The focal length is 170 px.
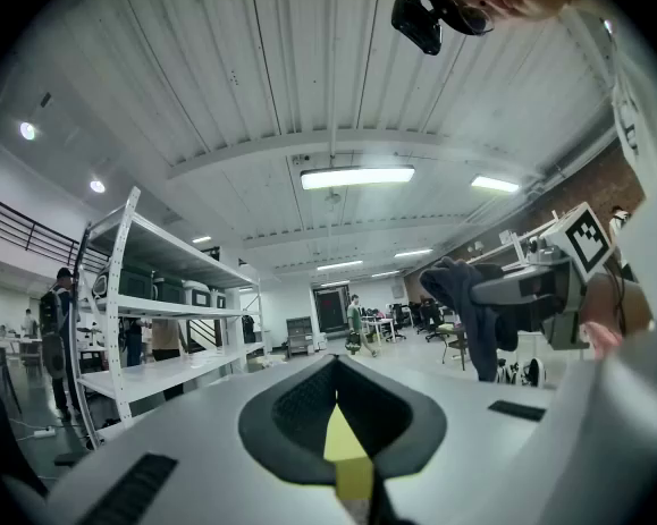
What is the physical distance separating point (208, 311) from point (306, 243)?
2718 millimetres

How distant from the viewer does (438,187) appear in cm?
239.0

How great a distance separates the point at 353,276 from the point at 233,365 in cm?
403.7

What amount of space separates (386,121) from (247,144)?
129.3cm

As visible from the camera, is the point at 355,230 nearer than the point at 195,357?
No

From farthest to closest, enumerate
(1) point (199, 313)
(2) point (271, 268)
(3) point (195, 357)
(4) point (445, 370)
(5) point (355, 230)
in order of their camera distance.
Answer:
(2) point (271, 268) > (5) point (355, 230) > (4) point (445, 370) > (3) point (195, 357) > (1) point (199, 313)

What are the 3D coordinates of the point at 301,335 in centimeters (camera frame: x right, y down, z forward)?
(-88.0, 234.7, 521.2)

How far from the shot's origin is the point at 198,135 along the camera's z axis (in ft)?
3.609

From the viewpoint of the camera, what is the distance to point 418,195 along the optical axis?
8.440ft

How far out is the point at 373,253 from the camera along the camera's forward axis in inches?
192.61

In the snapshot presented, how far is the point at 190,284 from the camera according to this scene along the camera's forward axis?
1.140 metres

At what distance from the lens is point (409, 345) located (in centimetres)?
398.3

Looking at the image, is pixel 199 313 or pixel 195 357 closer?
pixel 199 313

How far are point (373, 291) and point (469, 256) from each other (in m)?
3.065

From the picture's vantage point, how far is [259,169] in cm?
170.2

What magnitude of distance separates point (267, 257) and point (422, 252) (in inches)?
164.22

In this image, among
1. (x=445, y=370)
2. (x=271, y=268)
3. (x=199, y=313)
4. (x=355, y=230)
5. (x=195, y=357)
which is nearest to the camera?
(x=199, y=313)

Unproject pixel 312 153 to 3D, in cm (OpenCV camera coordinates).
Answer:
(-16.2, -113.8, 162.8)

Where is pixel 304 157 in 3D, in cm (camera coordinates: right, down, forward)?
(-24.6, -111.2, 164.7)

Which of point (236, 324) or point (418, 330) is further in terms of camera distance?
point (418, 330)

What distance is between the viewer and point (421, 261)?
204.08 inches

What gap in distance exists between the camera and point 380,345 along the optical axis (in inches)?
178.08

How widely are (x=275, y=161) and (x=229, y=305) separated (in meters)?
2.008
